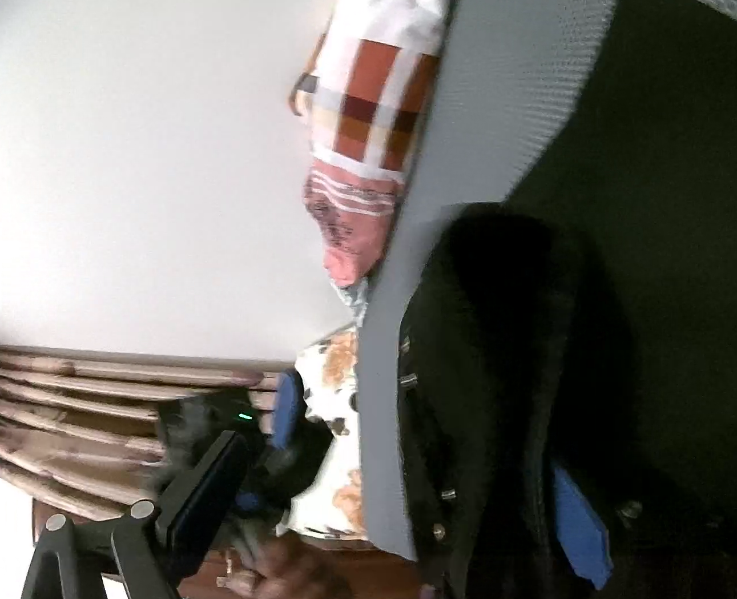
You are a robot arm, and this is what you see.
Between the surface at (596, 217) and the surface at (282, 357), the one closer to the camera is the surface at (596, 217).
The surface at (623, 153) and the surface at (330, 109) are 39.7 centimetres apart.
The distance from the camera to the surface at (351, 144) is 43.7 centimetres.
Weighing the surface at (623, 153) against the surface at (318, 331) for camera distance, the nearer is the surface at (623, 153).
Looking through the camera, the surface at (330, 109) is about 42.2 centimetres away.
The estimated depth of the surface at (354, 139) from the camera is 43.0 centimetres.
